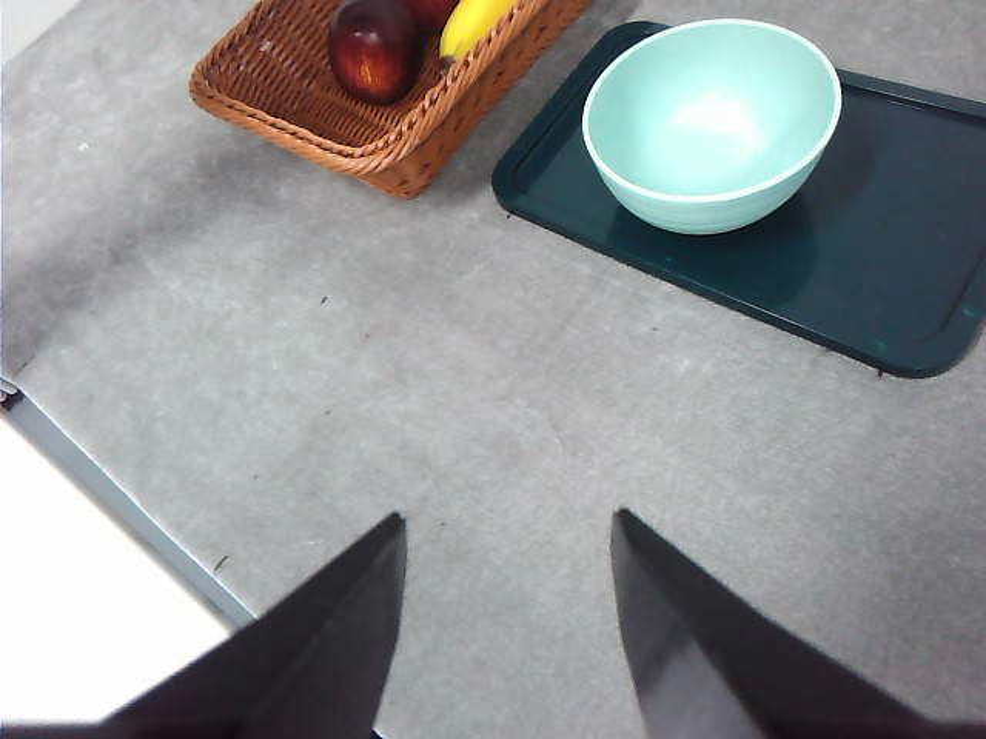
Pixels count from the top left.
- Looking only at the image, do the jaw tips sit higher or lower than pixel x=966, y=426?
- The jaw tips are lower in the image.
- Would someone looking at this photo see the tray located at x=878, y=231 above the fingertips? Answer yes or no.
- Yes.
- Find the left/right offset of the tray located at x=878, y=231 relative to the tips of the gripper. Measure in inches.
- 7.2 inches right to line up with the tray located at x=878, y=231.
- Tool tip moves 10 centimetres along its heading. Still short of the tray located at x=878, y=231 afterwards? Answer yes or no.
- Yes.
